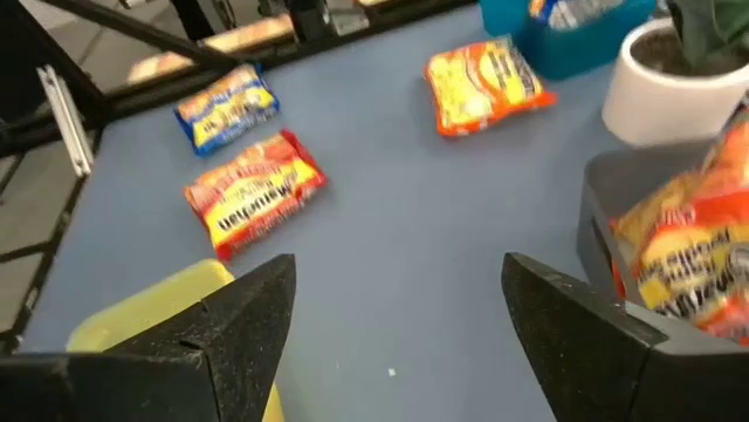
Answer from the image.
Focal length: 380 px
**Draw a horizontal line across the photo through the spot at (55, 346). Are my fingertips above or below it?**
Above

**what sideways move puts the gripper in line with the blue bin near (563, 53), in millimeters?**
192 millimeters right

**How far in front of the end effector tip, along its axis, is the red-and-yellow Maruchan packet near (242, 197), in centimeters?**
Approximately 25.7 centimeters

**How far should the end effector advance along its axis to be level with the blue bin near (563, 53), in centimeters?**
Approximately 34.4 centimeters

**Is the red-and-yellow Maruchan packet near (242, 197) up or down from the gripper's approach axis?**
Down

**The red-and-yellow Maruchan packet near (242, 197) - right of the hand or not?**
No

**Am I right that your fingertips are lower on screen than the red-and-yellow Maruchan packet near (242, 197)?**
Yes

